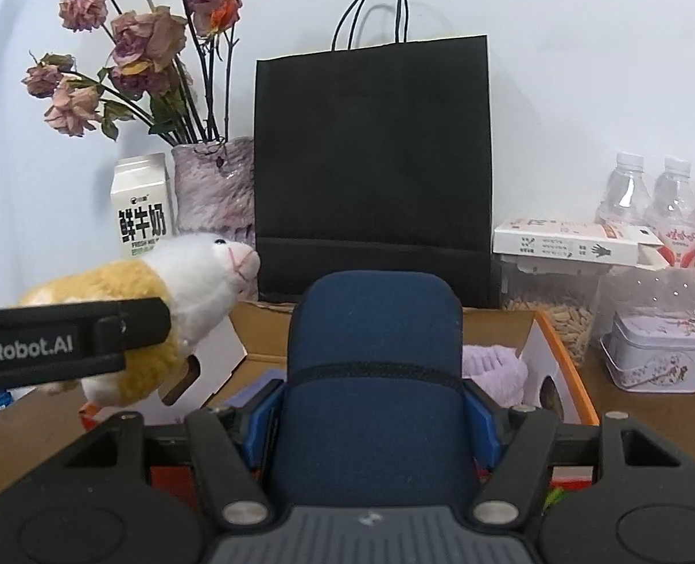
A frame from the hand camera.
(1) Give the 3D distance separating the orange-edged cardboard box at [560, 349] and the black paper bag at [371, 160].
A: 24.2 cm
B: 46.3 cm
Solution: A
(2) Give the 3D distance separating the plush at [193, 292] and point [211, 336].
A: 23.6 cm
B: 45.2 cm
Solution: A
(3) Give the 3D distance separating the tin at [657, 349] and the dark blue rounded case at [371, 378].
A: 34.8 cm
B: 22.1 cm
C: 14.0 cm
Solution: A
